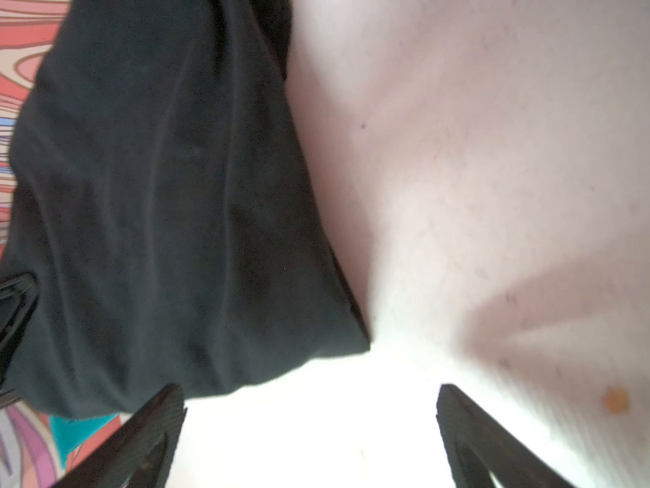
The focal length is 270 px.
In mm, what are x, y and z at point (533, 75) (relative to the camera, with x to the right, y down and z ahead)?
(62, -47, 86)

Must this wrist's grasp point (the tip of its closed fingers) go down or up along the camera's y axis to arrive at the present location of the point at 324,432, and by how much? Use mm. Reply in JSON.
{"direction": "down", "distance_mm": 56}

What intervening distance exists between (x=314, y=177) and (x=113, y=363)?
0.534 feet

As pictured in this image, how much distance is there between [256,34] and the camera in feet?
0.410

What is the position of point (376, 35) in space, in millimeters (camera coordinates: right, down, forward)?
(21, -79, 112)

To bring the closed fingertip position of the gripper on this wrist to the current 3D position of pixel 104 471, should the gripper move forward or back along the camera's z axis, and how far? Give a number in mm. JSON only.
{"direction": "back", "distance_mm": 37}

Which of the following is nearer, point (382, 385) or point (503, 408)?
point (503, 408)

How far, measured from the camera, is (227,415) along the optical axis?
247 millimetres

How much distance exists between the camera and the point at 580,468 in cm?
9.2

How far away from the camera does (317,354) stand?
0.454 feet

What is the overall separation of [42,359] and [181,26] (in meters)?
0.215

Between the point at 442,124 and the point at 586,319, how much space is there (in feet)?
0.239

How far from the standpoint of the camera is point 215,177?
0.426 feet

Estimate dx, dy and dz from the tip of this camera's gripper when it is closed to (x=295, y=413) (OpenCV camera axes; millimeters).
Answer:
(-13, 56, 87)

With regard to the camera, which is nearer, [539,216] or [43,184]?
[539,216]

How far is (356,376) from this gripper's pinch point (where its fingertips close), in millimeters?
57

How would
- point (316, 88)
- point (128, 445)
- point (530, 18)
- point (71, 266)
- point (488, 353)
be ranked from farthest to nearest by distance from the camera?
1. point (71, 266)
2. point (316, 88)
3. point (488, 353)
4. point (530, 18)
5. point (128, 445)

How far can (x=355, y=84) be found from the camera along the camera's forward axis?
121mm

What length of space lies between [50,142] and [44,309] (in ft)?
0.347

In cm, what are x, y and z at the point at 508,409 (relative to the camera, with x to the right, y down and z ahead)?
(6.6, 5.6, 10.3)

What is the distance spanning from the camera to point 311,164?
139 mm

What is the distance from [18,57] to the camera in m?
0.304

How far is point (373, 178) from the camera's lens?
0.122 meters

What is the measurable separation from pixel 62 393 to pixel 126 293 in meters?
0.089

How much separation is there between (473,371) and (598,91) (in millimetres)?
91

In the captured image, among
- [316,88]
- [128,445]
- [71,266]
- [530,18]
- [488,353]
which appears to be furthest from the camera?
[71,266]
